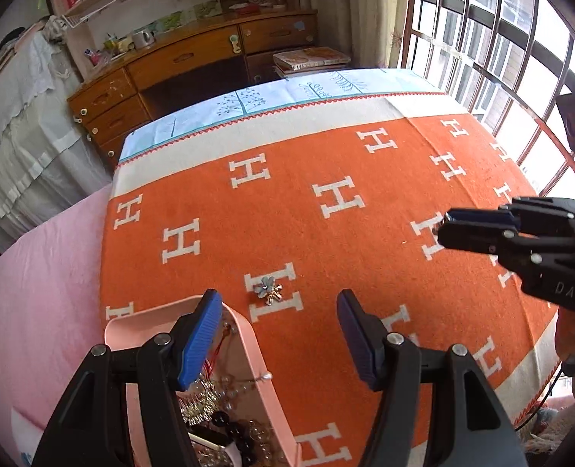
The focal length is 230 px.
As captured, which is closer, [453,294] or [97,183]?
[453,294]

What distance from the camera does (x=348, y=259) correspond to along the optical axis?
8.24 inches

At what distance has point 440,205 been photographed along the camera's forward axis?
0.227 meters

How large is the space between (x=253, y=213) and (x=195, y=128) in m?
0.208

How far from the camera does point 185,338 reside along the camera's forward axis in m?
0.077

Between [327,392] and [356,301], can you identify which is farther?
[327,392]

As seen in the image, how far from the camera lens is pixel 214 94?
0.969 metres

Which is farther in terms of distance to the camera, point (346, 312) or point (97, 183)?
point (97, 183)

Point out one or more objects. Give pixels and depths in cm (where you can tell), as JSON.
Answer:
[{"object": "light blue cloth", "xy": [286, 91], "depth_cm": 36.2}, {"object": "pink cloth", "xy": [39, 275]}, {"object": "pink jewelry box", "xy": [261, 366]}, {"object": "wooden desk", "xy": [195, 54], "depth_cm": 69.8}]

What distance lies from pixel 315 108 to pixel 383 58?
18.20 inches

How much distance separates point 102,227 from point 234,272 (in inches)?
16.73

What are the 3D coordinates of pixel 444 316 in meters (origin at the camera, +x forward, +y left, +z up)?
(0.172, -0.147, -0.078)

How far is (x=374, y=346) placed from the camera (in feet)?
0.250

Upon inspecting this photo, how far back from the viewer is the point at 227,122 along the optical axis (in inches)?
12.77

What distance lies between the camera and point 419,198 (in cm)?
23.3

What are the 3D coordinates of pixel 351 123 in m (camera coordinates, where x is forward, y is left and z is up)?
(0.301, -0.093, 0.157)

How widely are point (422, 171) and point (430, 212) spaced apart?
0.205ft

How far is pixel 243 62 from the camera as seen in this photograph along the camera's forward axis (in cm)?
82.5
